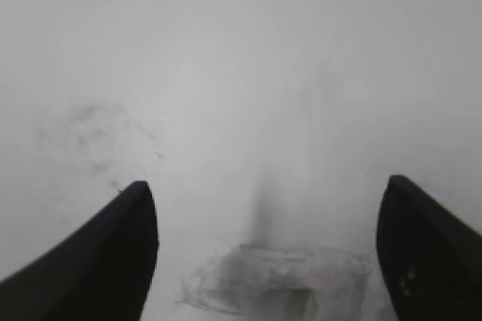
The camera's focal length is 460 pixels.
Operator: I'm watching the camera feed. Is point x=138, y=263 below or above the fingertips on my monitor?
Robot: below
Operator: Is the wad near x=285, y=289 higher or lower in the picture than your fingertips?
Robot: lower
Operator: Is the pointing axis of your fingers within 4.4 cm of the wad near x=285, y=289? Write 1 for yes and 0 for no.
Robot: 0
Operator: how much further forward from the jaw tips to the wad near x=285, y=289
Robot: 5 cm
